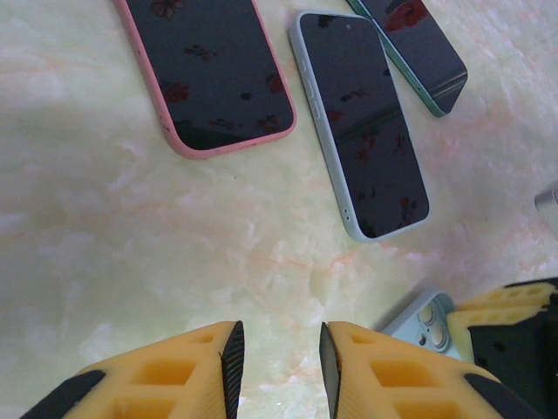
Camera-to-pixel (204, 187) range, in centimeters? Return JSON.
Answer:
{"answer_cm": 17.1}
Report the depth value at the pink-rimmed phone located at (205, 70). Measure in centimeters. Return JSON.
Answer:
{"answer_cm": 17.2}
Work out how far pixel (416, 229) is from the camera's viewpoint. Measure in centimeters. Return JSON.
Answer:
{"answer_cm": 24.2}
How far does the camera sit from pixel (235, 270), in centimeters? Return JSON.
Answer:
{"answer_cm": 17.1}
What distance is pixel (525, 99) from the camera at, in centimeters? Return JSON.
Answer:
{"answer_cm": 37.2}
How far do you reckon the pink-rimmed phone located at (205, 70) is from pixel (525, 99), in centimeters? Return JSON.
Answer:
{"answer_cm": 37.0}
